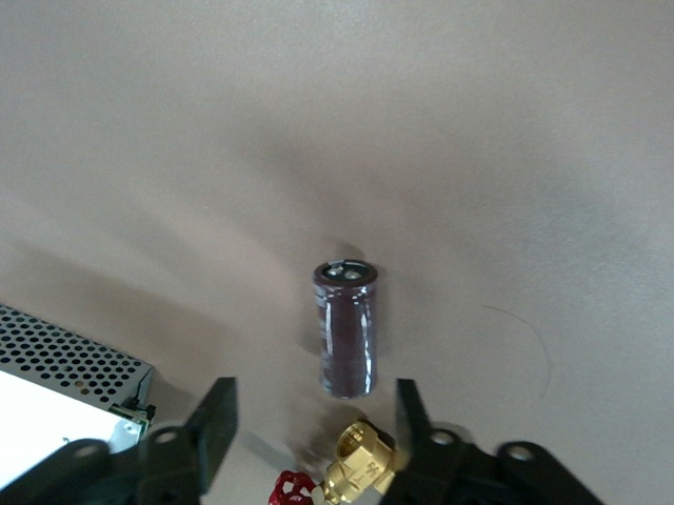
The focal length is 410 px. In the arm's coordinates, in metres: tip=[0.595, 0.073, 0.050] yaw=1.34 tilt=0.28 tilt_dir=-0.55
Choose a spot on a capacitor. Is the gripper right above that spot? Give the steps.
Capacitor: at (347, 329)
Going straight down, the gripper lands at: (323, 367)
Offset right in the picture ≈ 0.010 m
Offset up in the picture ≈ 0.021 m
Picture right, in the arm's axes = (cos(yaw), sin(yaw)) = (cos(1.34), sin(1.34)) = (0.229, 0.973)
Picture up, in the arm's axes = (-sin(yaw), cos(yaw)) = (-0.973, 0.229)
Move = offset right × picture right + offset up × picture up = 0.010 × (0.229, 0.973) + 0.021 × (-0.973, 0.229) = (-0.018, 0.015) m
Goal = tip + move = (0.595, 0.073) + (-0.018, 0.015) = (0.577, 0.088) m
Distance to move = √((-0.018)² + 0.015²) = 0.023 m
Lined up (within 0.02 m)? 0.023 ≥ 0.02, so no
